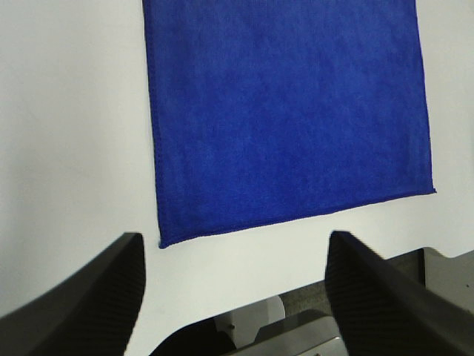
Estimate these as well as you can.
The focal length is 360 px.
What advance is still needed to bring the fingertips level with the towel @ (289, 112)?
8.4 inches or so.
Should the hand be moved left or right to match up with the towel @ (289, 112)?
I'm going with right.
